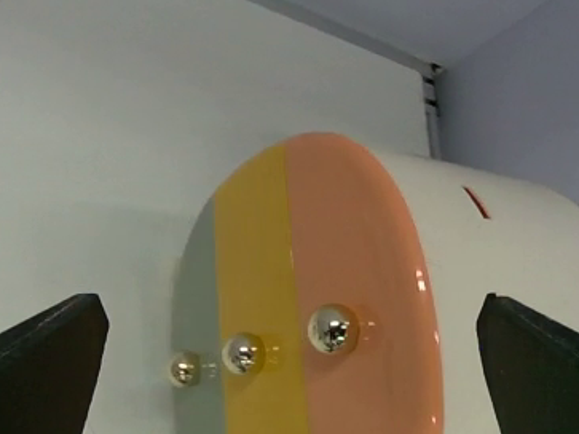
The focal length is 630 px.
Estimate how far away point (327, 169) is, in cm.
30.3
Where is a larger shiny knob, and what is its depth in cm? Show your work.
Location: (332, 331)
Endpoints: (308, 329), (358, 329)
Size in the image = 358 - 308 = 50 px
True size: about 2.1 cm
Distance = focal length * true size / size in the image = 630 * 2.1 / 50 = 26.5 cm
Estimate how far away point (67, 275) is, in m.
0.42
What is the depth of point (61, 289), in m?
0.42
